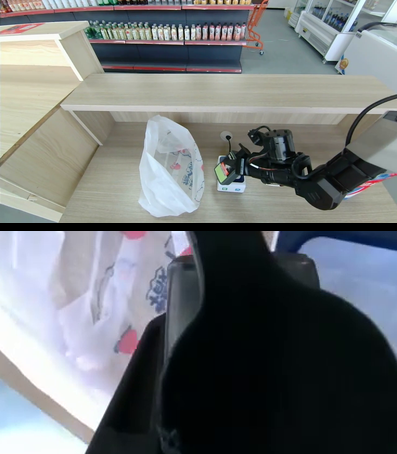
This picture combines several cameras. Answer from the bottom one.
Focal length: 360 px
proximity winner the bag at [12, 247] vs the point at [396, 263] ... The point at [396, 263]
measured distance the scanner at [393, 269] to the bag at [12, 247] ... 327 millimetres
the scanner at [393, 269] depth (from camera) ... 142 millimetres
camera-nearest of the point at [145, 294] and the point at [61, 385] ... The point at [61, 385]
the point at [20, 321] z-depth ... 253 millimetres
